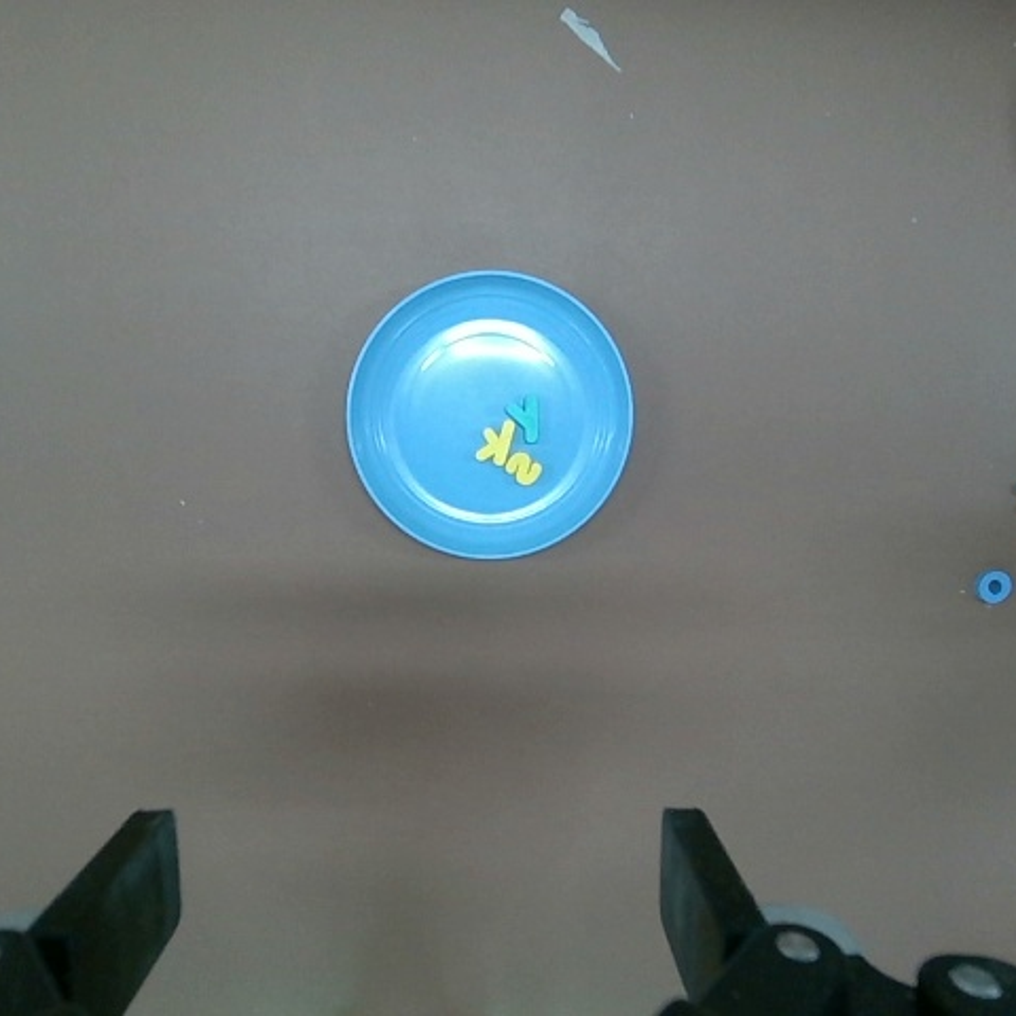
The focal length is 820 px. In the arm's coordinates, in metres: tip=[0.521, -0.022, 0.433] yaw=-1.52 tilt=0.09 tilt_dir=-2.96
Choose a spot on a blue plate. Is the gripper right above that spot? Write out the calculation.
Blue plate: pixel (490, 411)
Where the gripper would land: (452, 497)
Error right in the image: about 0.027 m
Error up in the image: about 0.061 m
Image right, in the arm's axes = (cos(yaw), sin(yaw)) = (cos(-1.52), sin(-1.52)) = (0.051, -0.999)
Image up, in the arm's axes = (-sin(yaw), cos(yaw)) = (0.999, 0.051)
Move = error right * image right + error up * image up = 0.027 * (0.051, -0.999) + 0.061 * (0.999, 0.051) = (0.062, -0.024) m
Goal = tip + move = (0.521, -0.022) + (0.062, -0.024) = (0.583, -0.046) m
Distance to move = sqrt(0.062^2 + (-0.024)^2) = 0.066 m
Lined up (within 0.02 m)? 0.066 >= 0.02, so no
